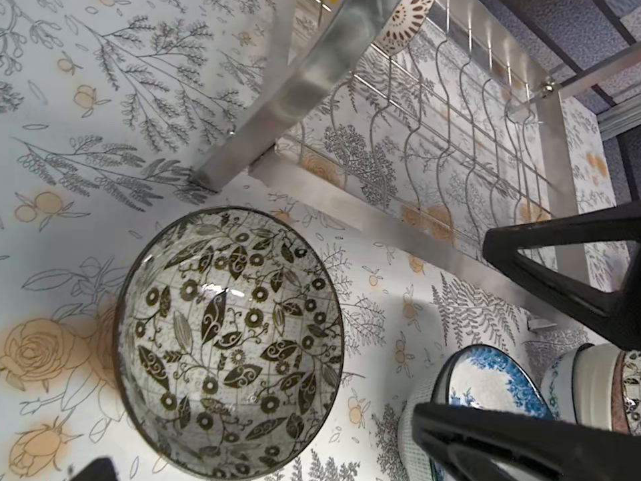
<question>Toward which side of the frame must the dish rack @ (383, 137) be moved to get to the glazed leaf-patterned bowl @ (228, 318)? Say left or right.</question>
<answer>left</answer>
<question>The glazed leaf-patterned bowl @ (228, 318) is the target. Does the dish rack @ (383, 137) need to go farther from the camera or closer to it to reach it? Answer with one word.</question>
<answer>closer</answer>
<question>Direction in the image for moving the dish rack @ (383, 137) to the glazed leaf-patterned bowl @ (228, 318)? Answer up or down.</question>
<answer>down</answer>
